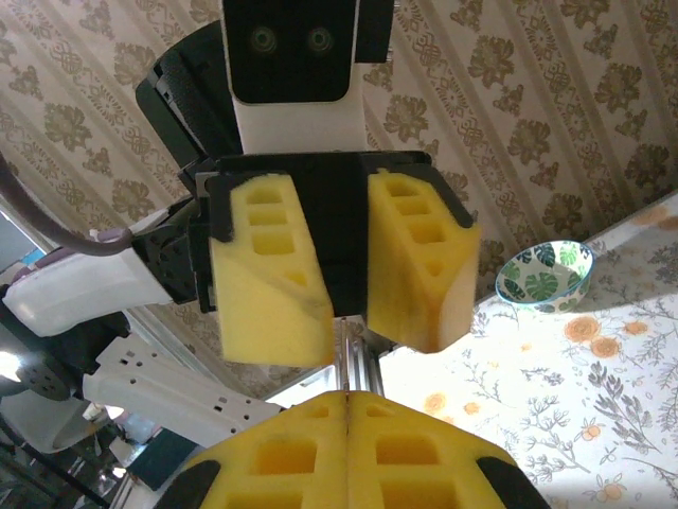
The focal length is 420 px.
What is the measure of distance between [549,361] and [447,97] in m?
0.386

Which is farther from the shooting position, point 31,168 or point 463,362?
point 31,168

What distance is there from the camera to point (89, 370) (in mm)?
389

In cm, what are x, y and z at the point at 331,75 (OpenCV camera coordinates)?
(-0.4, -6.3, 14.5)

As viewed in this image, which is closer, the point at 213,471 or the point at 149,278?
the point at 213,471

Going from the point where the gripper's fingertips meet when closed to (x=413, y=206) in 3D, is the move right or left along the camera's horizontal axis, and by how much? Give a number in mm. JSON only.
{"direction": "right", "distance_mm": 21}

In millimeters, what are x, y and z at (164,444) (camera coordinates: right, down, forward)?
(-324, 348, 749)

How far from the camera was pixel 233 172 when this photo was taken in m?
0.144

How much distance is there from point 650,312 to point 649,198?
30.5 cm

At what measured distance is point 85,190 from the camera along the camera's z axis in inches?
25.35

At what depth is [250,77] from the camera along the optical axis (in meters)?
0.142

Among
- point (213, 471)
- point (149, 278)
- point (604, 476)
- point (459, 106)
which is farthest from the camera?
point (459, 106)

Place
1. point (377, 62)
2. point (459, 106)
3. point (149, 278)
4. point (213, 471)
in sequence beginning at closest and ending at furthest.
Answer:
point (213, 471) < point (377, 62) < point (149, 278) < point (459, 106)

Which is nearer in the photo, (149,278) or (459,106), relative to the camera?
(149,278)

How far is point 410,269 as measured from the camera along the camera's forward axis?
107 millimetres

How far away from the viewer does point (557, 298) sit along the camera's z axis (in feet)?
1.595

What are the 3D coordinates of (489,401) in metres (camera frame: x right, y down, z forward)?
(0.177, 0.175, 0.491)

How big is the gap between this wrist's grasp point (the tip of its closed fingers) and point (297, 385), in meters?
0.702

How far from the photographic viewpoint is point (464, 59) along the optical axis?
0.584 meters

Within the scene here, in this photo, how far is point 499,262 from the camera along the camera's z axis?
0.709 metres

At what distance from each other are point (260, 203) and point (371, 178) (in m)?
0.038

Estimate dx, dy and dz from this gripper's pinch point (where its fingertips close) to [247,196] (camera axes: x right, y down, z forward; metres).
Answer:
(-0.029, -0.053, 0.029)

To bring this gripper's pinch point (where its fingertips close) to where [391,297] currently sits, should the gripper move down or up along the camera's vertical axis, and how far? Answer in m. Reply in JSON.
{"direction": "up", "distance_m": 0.022}

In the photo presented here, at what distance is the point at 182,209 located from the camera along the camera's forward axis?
0.953ft

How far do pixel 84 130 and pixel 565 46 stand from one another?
70.9 cm

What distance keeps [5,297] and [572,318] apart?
601 mm
